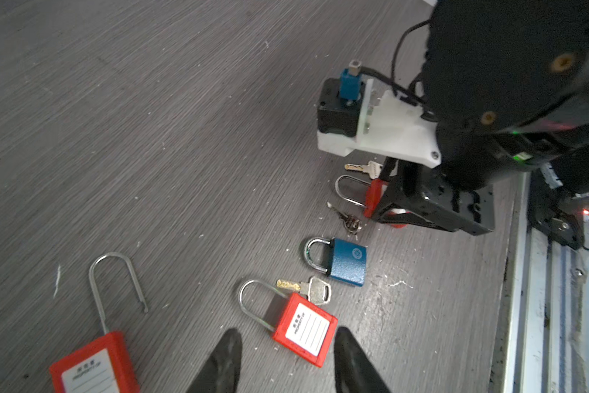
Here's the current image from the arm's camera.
Suppose one were moved onto the camera's line of sight to the other, both keeping their distances. Which of the red block-shaped plastic padlock @ 304,332 or the silver key @ 356,167 would do the blocking?
Options: the silver key | the red block-shaped plastic padlock
Answer:
the red block-shaped plastic padlock
Reading the photo as a north-up map, which of the red block-shaped plastic padlock @ 304,332 or the small blue padlock @ 348,255 would you reach first when walking in from its southern edge?
Options: the red block-shaped plastic padlock | the small blue padlock
Answer:
the red block-shaped plastic padlock
